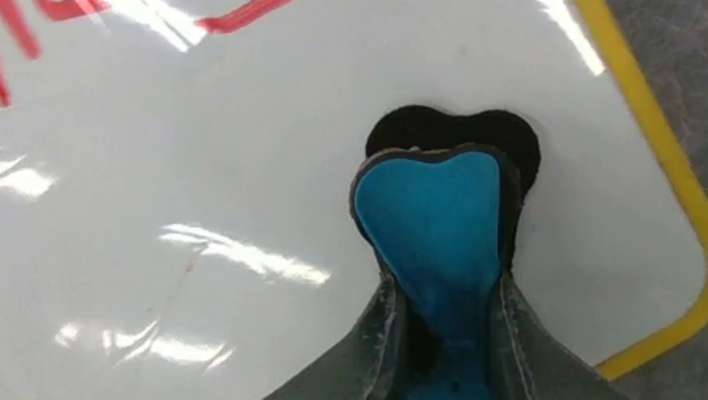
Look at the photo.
Prompt: What's the z-distance of the spot at pixel [198, 162] from the camera? (in millimetres)
Response: 157

Prompt: what depth is the spot at pixel [101, 221] at
(in millimetres)
Response: 162

Prompt: Between the spot at pixel [35, 323] and the spot at pixel [101, 221], what's the distance? (in millimetres)
Response: 32

Prompt: Could you figure out which of the spot at pixel [465, 391] and the spot at pixel [7, 281] is farther away?
Response: spot at pixel [7, 281]

Prompt: Is it more than 200 millimetres from the camera to the spot at pixel [352, 66]? (Y/N)
Response: N

Prompt: Please tell me the depth of the spot at pixel [407, 232] as seen from the camera. (in millimetres)
Response: 130

